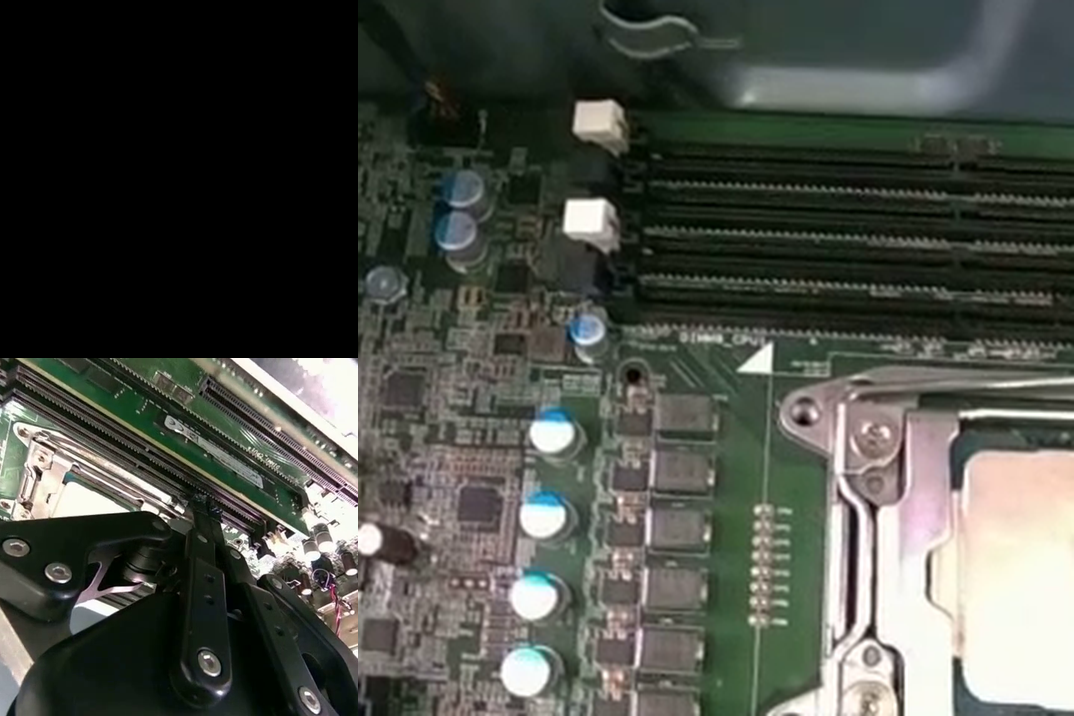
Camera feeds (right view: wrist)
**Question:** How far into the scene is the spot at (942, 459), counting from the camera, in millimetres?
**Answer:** It's roughly 172 millimetres from the lens.

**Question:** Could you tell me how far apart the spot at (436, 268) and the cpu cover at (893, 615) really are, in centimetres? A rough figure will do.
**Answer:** It's about 11 centimetres.

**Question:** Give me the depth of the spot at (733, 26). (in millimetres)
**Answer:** Its depth is about 185 millimetres.

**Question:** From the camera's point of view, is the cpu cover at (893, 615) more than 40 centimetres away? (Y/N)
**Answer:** N

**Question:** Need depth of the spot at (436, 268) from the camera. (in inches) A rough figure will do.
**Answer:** Its depth is about 8 inches.

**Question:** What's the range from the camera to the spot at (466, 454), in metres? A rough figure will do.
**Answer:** 0.18 metres.

